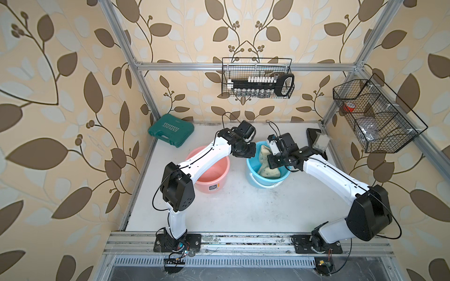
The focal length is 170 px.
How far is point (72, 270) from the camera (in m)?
0.602
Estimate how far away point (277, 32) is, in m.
0.825
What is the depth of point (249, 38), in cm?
83.9
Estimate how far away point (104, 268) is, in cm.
69.7
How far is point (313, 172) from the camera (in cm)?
56.0
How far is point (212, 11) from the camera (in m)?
0.759
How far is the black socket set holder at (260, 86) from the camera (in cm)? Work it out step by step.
Endpoints: (260, 76), (260, 96)
Actual size ≈ 10.1 cm
Size in the image = 96 − 76 = 20 px
Depth = focal length × actual size / size in the image = 170 × 10.1 / 20 = 85.8 cm
